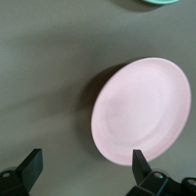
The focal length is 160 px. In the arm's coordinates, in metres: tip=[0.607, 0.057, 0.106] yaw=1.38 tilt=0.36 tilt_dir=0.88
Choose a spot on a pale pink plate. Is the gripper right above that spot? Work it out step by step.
Pale pink plate: pixel (141, 109)
Going straight down, the gripper lands at: (70, 121)
Error right in the picture ≈ 0.134 m
Error up in the picture ≈ 0.007 m
Picture right, in the arm's axes = (cos(yaw), sin(yaw)) = (cos(1.38), sin(1.38)) = (0.190, 0.982)
Picture up, in the arm's axes = (-sin(yaw), cos(yaw)) = (-0.982, 0.190)
Move = error right × picture right + error up × picture up = 0.134 × (0.190, 0.982) + 0.007 × (-0.982, 0.190) = (0.019, 0.133) m
New position = tip + move = (0.607, 0.057) + (0.019, 0.133) = (0.626, 0.190) m
Distance to move = √(0.019² + 0.133²) = 0.134 m
Lined up (within 0.02 m)? 0.134 ≥ 0.02, so no
